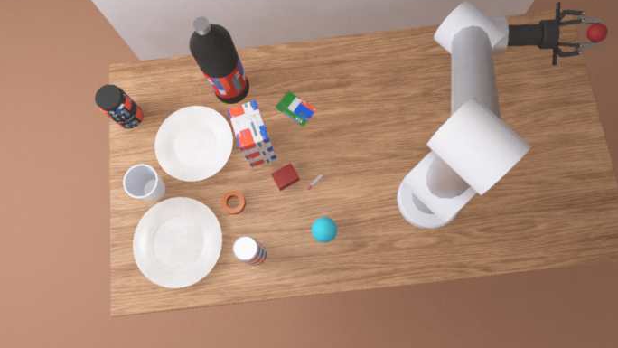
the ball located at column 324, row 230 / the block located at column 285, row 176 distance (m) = 0.16
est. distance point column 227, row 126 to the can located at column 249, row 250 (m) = 0.33
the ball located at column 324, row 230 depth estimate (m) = 1.14
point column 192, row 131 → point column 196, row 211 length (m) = 0.20
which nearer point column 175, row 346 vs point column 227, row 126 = point column 227, row 126
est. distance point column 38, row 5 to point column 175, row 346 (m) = 1.47
